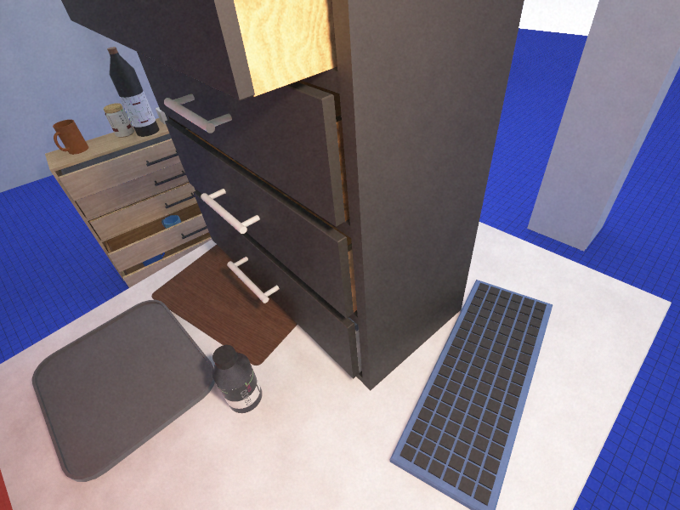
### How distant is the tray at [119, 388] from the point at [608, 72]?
about 64.2 inches

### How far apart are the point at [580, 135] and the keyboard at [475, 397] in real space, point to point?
about 51.8 inches

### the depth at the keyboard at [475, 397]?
about 21.4 inches

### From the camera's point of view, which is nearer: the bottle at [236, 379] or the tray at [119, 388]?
the bottle

